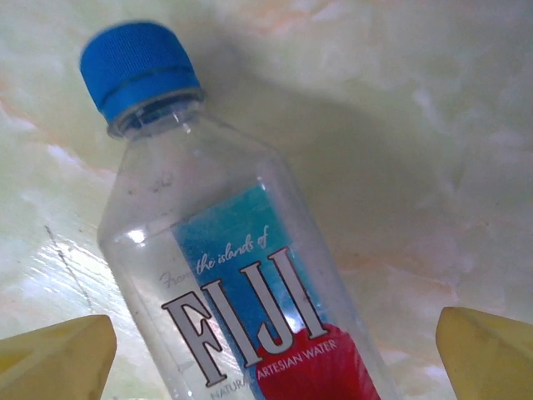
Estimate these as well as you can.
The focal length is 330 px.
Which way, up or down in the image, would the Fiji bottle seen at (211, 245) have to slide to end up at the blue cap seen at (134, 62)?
Up.
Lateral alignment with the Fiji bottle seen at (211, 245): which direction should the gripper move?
Left.
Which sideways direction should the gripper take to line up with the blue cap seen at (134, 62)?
Left.
